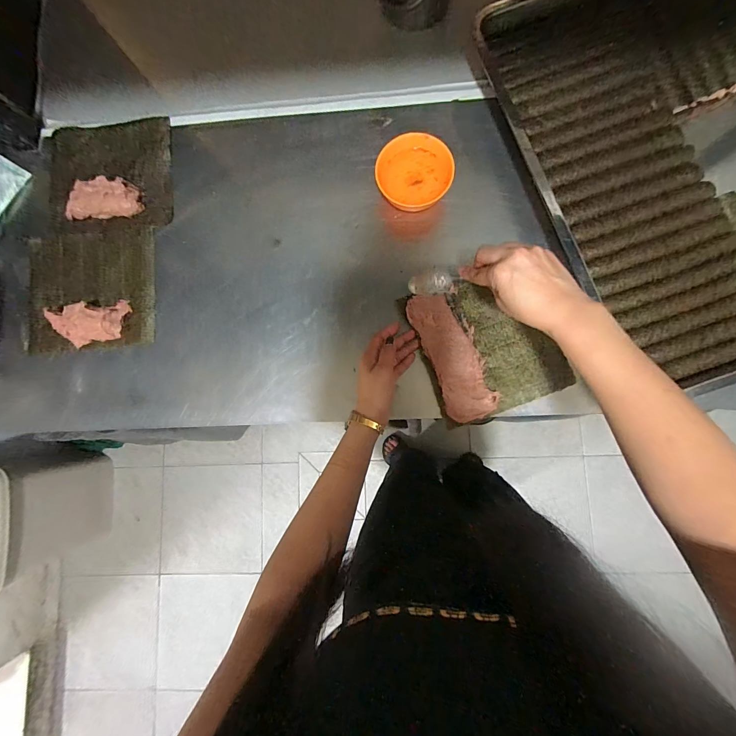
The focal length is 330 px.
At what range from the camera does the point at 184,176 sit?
1.716ft

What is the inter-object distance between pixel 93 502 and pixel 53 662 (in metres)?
0.553

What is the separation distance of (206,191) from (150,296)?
0.604ft

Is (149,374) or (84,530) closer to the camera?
(149,374)

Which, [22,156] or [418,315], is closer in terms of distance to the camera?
[418,315]

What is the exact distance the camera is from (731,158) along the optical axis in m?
0.532

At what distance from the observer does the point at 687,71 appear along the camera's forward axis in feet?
1.537

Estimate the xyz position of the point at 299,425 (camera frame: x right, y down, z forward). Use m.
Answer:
(-0.270, 0.224, 1.309)

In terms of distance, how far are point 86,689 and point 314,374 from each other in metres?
1.721

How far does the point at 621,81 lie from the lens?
1.567ft

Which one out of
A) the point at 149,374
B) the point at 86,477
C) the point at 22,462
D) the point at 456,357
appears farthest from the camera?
the point at 86,477

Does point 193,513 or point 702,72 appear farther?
point 193,513

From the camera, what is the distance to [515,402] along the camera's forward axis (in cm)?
45.7

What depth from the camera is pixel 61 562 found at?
118.5cm

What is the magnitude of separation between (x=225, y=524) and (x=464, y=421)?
3.968ft

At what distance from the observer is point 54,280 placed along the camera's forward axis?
51.0 cm

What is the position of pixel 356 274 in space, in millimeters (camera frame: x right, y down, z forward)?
(-17, -136, 489)

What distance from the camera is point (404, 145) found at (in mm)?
472

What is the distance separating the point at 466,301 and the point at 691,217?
0.309m

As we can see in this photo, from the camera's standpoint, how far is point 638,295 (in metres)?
0.436

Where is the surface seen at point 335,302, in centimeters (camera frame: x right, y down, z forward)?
(-4.8, -9.6, 48.9)

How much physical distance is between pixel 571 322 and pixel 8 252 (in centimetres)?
77.7

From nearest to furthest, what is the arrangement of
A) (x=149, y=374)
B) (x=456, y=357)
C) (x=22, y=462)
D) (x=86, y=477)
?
(x=456, y=357), (x=149, y=374), (x=22, y=462), (x=86, y=477)
